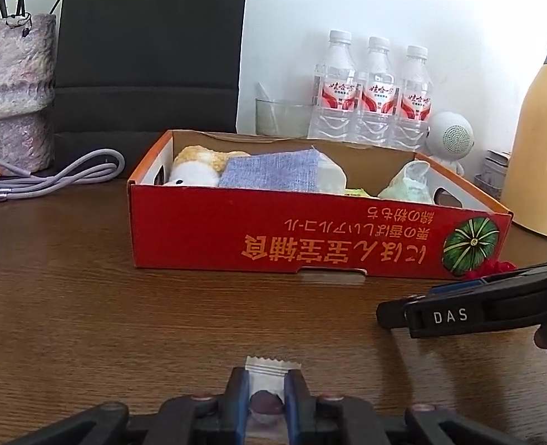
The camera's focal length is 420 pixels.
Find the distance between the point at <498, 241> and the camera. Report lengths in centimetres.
34.2 centimetres

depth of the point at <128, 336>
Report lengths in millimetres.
243 millimetres

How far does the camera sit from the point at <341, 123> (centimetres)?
61.0 centimetres

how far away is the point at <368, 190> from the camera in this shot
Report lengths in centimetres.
55.2 centimetres

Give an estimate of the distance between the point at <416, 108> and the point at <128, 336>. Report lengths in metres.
0.540 metres

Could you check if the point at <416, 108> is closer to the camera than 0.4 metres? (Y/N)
N

